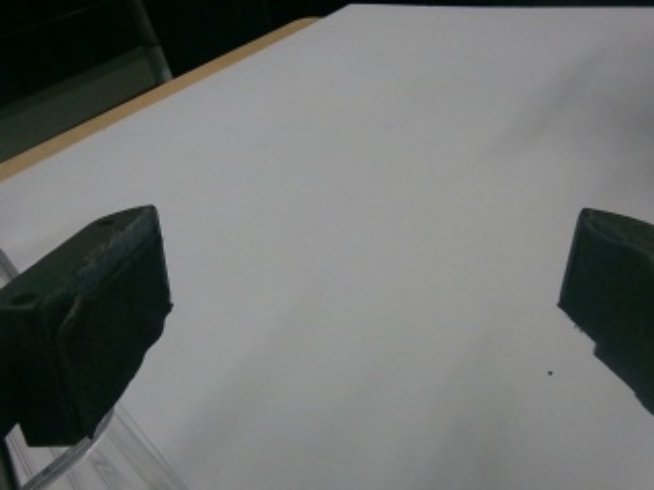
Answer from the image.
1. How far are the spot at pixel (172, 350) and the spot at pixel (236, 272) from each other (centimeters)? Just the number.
5.4
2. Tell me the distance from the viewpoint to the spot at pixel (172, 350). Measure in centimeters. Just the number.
20.9
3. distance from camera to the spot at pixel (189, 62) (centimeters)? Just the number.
232.0
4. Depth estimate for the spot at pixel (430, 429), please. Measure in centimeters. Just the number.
16.2
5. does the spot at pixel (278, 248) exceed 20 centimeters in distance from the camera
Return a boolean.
true
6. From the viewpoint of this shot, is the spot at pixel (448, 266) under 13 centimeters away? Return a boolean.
false
